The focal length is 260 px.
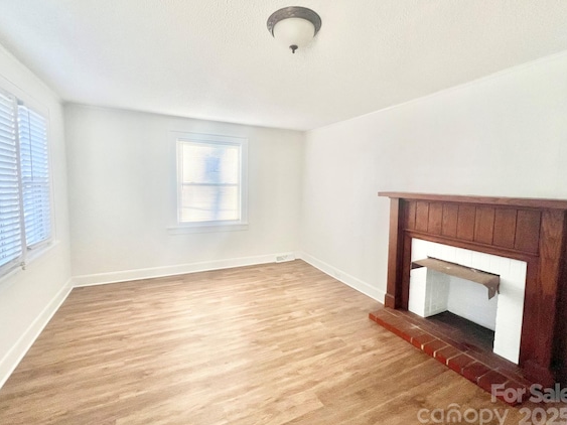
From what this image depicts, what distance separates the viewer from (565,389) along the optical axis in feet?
6.54

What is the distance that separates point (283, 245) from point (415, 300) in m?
2.51

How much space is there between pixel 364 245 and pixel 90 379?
10.5ft

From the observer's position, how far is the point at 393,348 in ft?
8.07

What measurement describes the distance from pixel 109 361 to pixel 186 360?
626 millimetres

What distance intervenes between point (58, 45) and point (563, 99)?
12.0 ft

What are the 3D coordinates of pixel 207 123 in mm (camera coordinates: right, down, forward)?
(-1221, -1439, 4020)

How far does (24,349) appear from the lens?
2150 mm

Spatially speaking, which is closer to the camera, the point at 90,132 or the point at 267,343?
the point at 267,343

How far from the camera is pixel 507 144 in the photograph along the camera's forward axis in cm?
222

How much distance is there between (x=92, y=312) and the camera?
2845 mm

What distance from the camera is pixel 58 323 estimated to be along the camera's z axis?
8.52 ft

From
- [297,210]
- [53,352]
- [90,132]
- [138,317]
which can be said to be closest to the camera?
[53,352]

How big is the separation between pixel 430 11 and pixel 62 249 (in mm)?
4243

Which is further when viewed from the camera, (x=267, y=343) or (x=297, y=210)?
(x=297, y=210)

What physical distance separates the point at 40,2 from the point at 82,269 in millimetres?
3279

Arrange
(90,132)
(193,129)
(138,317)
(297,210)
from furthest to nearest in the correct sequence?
(297,210)
(193,129)
(90,132)
(138,317)

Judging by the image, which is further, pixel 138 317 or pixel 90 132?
pixel 90 132

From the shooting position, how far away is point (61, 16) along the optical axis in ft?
4.62

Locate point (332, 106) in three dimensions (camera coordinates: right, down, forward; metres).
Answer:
(0.60, -1.32, 3.16)

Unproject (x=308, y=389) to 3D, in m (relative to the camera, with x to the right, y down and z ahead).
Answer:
(0.18, 1.28, 1.95)

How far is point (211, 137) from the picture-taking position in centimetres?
408

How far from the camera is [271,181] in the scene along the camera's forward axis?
4722mm
